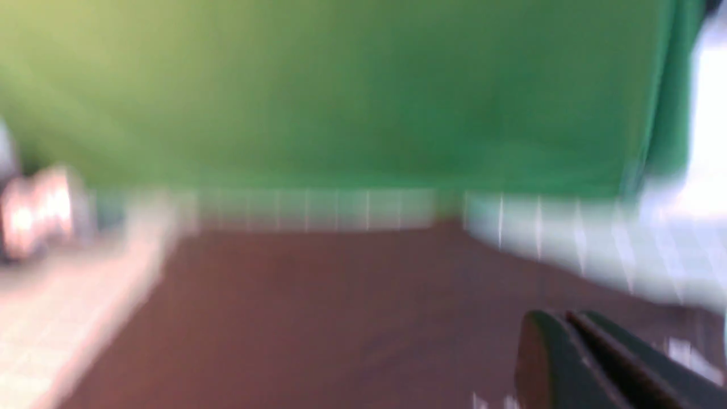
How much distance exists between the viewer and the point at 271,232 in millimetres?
721

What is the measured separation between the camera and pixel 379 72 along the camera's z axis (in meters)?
0.66

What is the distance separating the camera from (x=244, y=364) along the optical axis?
552 millimetres

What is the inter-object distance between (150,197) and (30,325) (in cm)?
26.5

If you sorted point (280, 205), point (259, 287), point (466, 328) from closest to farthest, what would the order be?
point (466, 328), point (259, 287), point (280, 205)

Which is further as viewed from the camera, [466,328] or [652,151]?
[652,151]

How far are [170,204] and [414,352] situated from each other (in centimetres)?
48.5

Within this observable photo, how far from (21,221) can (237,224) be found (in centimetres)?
32.3

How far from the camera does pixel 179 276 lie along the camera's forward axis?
2.224 ft

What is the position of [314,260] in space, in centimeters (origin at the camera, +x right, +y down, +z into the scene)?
(-7.7, 6.0, 66.3)

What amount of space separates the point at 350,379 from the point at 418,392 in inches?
2.75

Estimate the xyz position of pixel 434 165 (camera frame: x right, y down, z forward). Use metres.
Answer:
(0.086, -0.069, 0.731)

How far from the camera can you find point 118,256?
2.397 ft

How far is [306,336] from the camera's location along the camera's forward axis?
569 mm

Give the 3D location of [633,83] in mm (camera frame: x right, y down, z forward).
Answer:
(307, -155, 613)

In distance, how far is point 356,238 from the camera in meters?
0.69

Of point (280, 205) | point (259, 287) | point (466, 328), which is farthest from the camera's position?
point (280, 205)

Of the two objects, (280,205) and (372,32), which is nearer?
(372,32)

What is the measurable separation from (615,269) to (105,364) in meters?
0.58

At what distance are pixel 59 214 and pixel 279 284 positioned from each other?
1.301ft

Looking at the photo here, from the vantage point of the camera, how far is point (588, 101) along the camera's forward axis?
2.084ft

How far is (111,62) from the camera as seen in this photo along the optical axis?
71.2 centimetres
